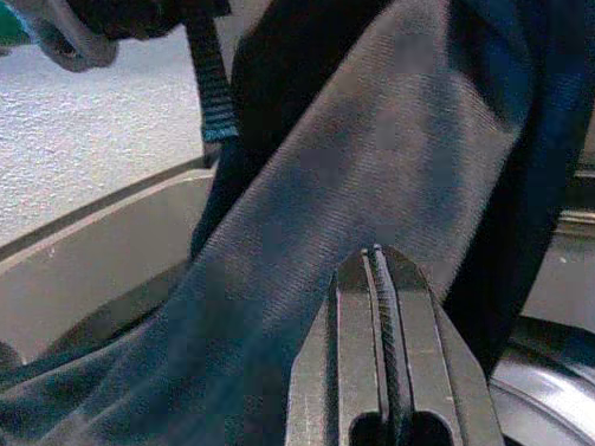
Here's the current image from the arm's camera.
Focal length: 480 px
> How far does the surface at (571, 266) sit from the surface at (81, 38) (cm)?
27.7
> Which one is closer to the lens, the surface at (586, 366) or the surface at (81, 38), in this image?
surface at (81, 38)
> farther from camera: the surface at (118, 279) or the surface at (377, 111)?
surface at (118, 279)
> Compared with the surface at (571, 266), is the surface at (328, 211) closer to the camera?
Yes.
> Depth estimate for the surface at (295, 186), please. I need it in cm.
12.7
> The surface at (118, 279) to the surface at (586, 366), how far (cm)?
33.0
